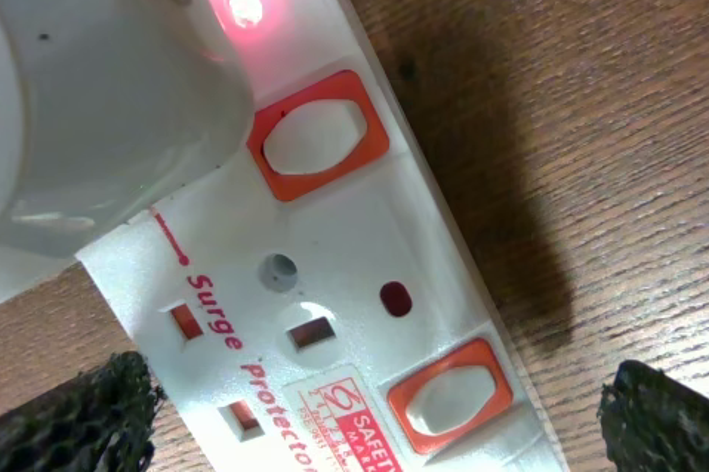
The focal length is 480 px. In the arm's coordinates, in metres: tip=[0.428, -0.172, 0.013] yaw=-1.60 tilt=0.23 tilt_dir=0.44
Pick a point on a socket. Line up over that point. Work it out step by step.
Socket: pixel (347, 280)
Going straight down, the gripper lands at: (384, 380)
Error right in the picture ≈ -0.007 m
Error up in the picture ≈ 0.024 m
Picture right, in the arm's axes = (cos(yaw), sin(yaw)) = (cos(-1.60), sin(-1.60)) = (-0.029, -1.000)
Picture up, in the arm's axes = (-sin(yaw), cos(yaw)) = (1.000, -0.029)
Move = error right × picture right + error up × picture up = -0.007 × (-0.029, -1.000) + 0.024 × (1.000, -0.029) = (0.024, 0.006) m
Goal = tip + move = (0.428, -0.172) + (0.024, 0.006) = (0.452, -0.166) m
Length of the move = √(0.024² + 0.006²) = 0.025 m
Lined up already (within 0.02 m)? 0.025 ≥ 0.02, so no
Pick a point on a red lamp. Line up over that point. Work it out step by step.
Red lamp: pixel (242, 5)
Going straight down, the gripper lands at: (384, 380)
Error right in the picture ≈ -0.022 m
Error up in the picture ≈ 0.069 m
Picture right, in the arm's axes = (cos(yaw), sin(yaw)) = (cos(-1.60), sin(-1.60)) = (-0.029, -1.000)
Picture up, in the arm's axes = (-sin(yaw), cos(yaw)) = (1.000, -0.029)
Move = error right × picture right + error up × picture up = -0.022 × (-0.029, -1.000) + 0.069 × (1.000, -0.029) = (0.070, 0.020) m
Goal = tip + move = (0.428, -0.172) + (0.070, 0.020) = (0.498, -0.152) m
Length of the move = √(0.070² + 0.020²) = 0.073 m
Lined up already (within 0.02 m)? 0.073 ≥ 0.02, so no
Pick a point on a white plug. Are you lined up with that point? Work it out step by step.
White plug: pixel (62, 102)
Going straight down, the gripper lands at: (384, 380)
Error right in the picture ≈ -0.030 m
Error up in the picture ≈ 0.054 m
Picture right, in the arm's axes = (cos(yaw), sin(yaw)) = (cos(-1.60), sin(-1.60)) = (-0.029, -1.000)
Picture up, in the arm's axes = (-sin(yaw), cos(yaw)) = (1.000, -0.029)
Move = error right × picture right + error up × picture up = -0.030 × (-0.029, -1.000) + 0.054 × (1.000, -0.029) = (0.055, 0.028) m
Goal = tip + move = (0.428, -0.172) + (0.055, 0.028) = (0.483, -0.144) m
Length of the move = √(0.055² + 0.028²) = 0.062 m
Lined up (within 0.02 m)? 0.062 ≥ 0.02, so no
